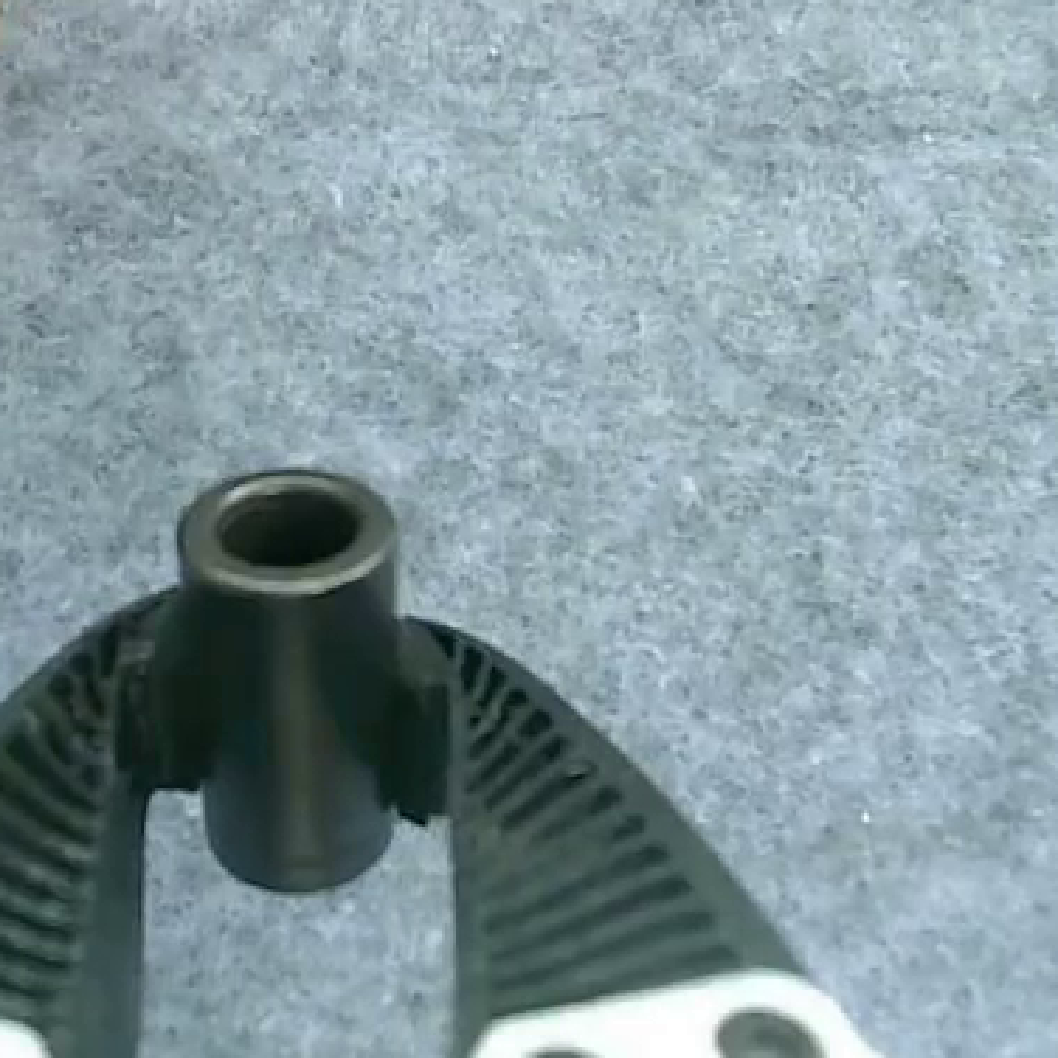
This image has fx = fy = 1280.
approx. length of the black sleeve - 4 cm
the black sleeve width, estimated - 2 cm
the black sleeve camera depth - 10 cm
